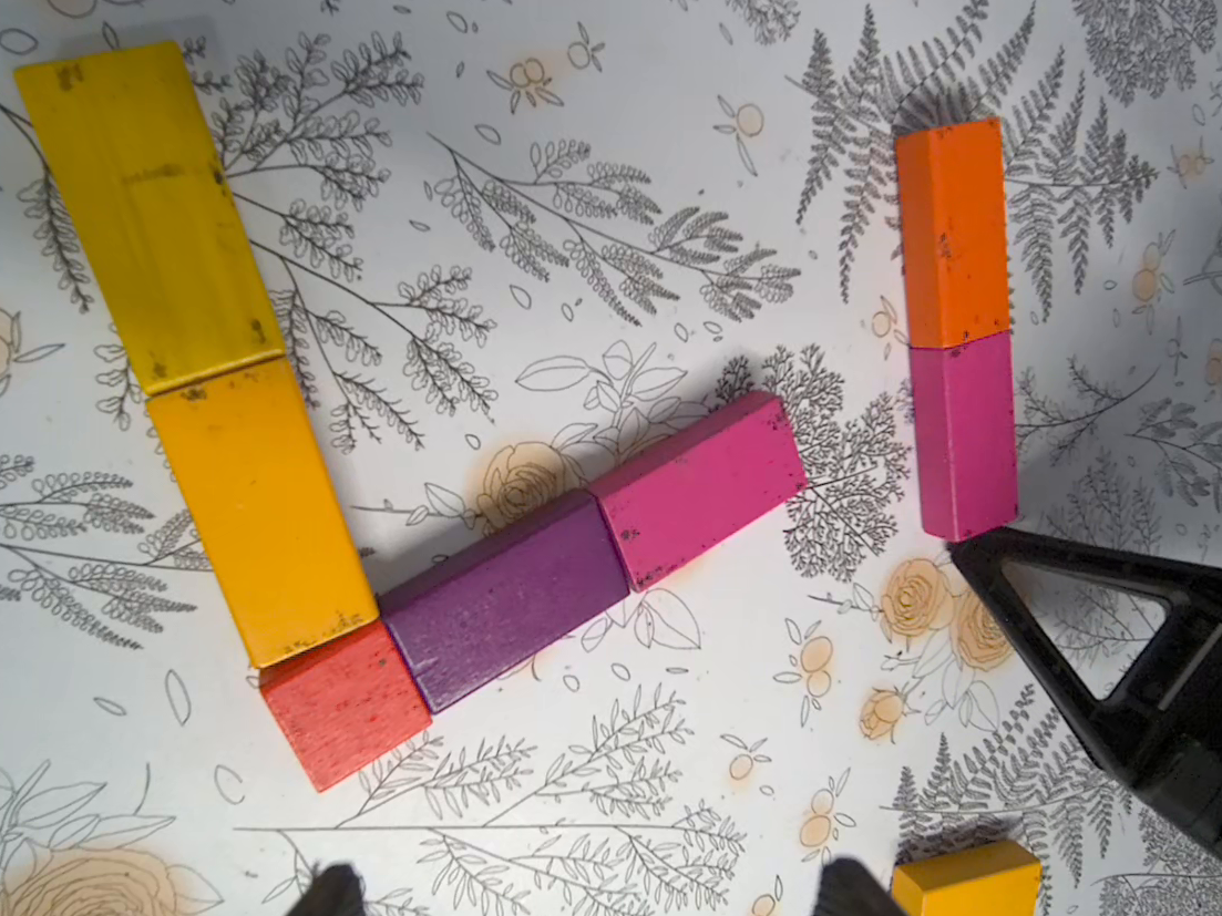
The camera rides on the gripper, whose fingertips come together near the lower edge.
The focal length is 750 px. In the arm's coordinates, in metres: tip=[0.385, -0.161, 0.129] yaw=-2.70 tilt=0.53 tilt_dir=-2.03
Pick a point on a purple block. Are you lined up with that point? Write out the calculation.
Purple block: at (485, 607)
Spot straight below the gripper: (419, 640)
Gap right in the image ~ 0.016 m
Gap up in the image ~ 0.006 m
Image right, in the arm's axes = (cos(yaw), sin(yaw)) = (cos(-2.70), sin(-2.70)) = (-0.904, -0.427)
Image up, in the arm's axes = (-sin(yaw), cos(yaw)) = (0.427, -0.904)
Move = gap right * image right + gap up * image up = 0.016 * (-0.904, -0.427) + 0.006 * (0.427, -0.904) = (-0.012, -0.012) m
Goal = tip + move = (0.385, -0.161) + (-0.012, -0.012) = (0.373, -0.173) m
Length of the move = sqrt((-0.012)**2 + (-0.012)**2) = 0.017 m
Lined up (within 0.02 m)? 0.017 < 0.02, so yes
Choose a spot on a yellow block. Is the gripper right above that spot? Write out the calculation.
Yellow block: at (116, 109)
Spot straight below the gripper: (419, 640)
Gap right in the image ~ -0.054 m
Gap up in the image ~ 0.108 m
Image right, in the arm's axes = (cos(yaw), sin(yaw)) = (cos(-2.70), sin(-2.70)) = (-0.904, -0.427)
Image up, in the arm's axes = (-sin(yaw), cos(yaw)) = (0.427, -0.904)
Move = gap right * image right + gap up * image up = -0.054 * (-0.904, -0.427) + 0.108 * (0.427, -0.904) = (0.095, -0.075) m
Goal = tip + move = (0.385, -0.161) + (0.095, -0.075) = (0.480, -0.236) m
Length of the move = sqrt(0.095**2 + (-0.075)**2) = 0.121 m
Lined up (within 0.02 m)? 0.121 >= 0.02, so no
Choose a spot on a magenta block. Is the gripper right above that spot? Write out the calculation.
Magenta block: at (958, 377)
Spot straight below the gripper: (419, 640)
Gap right in the image ~ 0.168 m
Gap up in the image ~ 0.056 m
Image right, in the arm's axes = (cos(yaw), sin(yaw)) = (cos(-2.70), sin(-2.70)) = (-0.904, -0.427)
Image up, in the arm's axes = (-sin(yaw), cos(yaw)) = (0.427, -0.904)
Move = gap right * image right + gap up * image up = 0.168 * (-0.904, -0.427) + 0.056 * (0.427, -0.904) = (-0.128, -0.122) m
Goal = tip + move = (0.385, -0.161) + (-0.128, -0.122) = (0.257, -0.283) m
Length of the move = sqrt((-0.128)**2 + (-0.122)**2) = 0.177 m
Lined up (within 0.02 m)? 0.177 >= 0.02, so no
